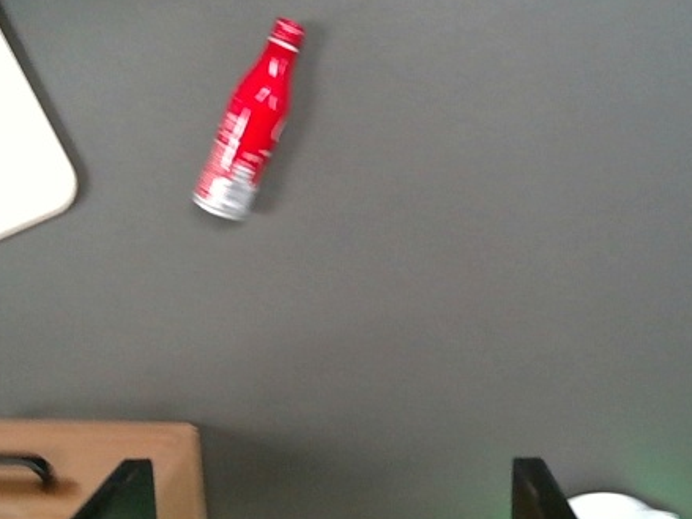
Estimate the camera's range to the spot at pixel (227,497).
a. 8 cm
b. 16 cm
c. 34 cm
d. 70 cm
d
Of the spot at pixel (193,60) and the spot at pixel (325,492), which has the smaller depth?
a. the spot at pixel (325,492)
b. the spot at pixel (193,60)
b
What's the distance from my viewpoint to the spot at pixel (366,466)?
a. 69 cm
b. 122 cm
c. 214 cm
a
Has the spot at pixel (322,49) got more than 41 cm of space between it and the camera?
a. Yes
b. No
a
Find the depth of the spot at pixel (330,475).
a. 69 cm
b. 42 cm
c. 115 cm
a
What's the camera depth reading for the spot at pixel (634,335)?
a. 30 cm
b. 65 cm
b
